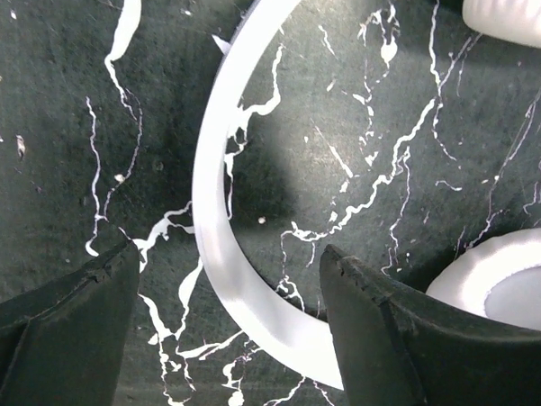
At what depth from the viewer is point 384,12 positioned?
5.50 inches

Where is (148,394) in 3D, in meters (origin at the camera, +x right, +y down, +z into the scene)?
(-0.066, 0.105, 0.206)

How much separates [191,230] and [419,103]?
106 millimetres

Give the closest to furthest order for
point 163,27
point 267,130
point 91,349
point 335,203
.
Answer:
point 91,349 < point 163,27 < point 267,130 < point 335,203

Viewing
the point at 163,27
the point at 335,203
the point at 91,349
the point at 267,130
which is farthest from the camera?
the point at 335,203

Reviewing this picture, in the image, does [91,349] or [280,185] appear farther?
[280,185]

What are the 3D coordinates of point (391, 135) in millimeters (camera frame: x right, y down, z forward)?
(48, -27, 162)

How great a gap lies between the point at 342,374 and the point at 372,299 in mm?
39

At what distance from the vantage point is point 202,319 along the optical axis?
0.616ft

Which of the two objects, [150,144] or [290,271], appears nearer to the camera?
[150,144]

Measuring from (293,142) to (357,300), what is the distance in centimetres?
7.2

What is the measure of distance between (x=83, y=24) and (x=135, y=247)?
7.8cm

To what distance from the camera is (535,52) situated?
0.517 feet

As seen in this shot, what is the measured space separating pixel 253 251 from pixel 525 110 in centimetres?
12.7

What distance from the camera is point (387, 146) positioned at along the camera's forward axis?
16.4 centimetres

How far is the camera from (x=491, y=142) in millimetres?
172

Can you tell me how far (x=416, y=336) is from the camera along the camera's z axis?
7.4 cm

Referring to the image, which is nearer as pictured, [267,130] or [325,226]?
[267,130]

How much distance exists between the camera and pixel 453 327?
7.3 centimetres

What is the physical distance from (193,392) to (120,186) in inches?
5.04

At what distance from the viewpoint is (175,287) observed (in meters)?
0.18

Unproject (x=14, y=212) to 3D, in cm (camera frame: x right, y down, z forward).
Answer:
(-10.2, 0.4, 14.6)

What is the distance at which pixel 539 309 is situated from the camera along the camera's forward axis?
16.4 cm
